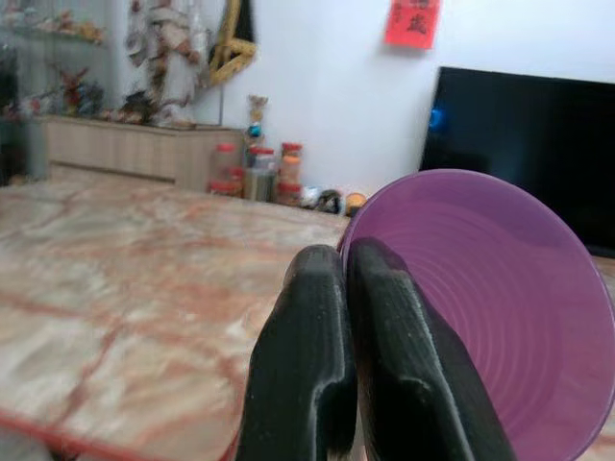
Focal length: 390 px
> Give an estimate of the distance between pixel column 250, row 278 and pixel column 87, row 359. Use inches.
~10.9 inches.
> Say the depth of pixel column 138, row 421. Use inches.
~12.9 inches.
> Estimate how far pixel column 130, row 416 lies from pixel column 537, row 229 in the physical scene. Use inches.
~13.7 inches.
> Compute the depth of pixel column 184, row 363 in camera coordinates. Use inches.
~16.0 inches.
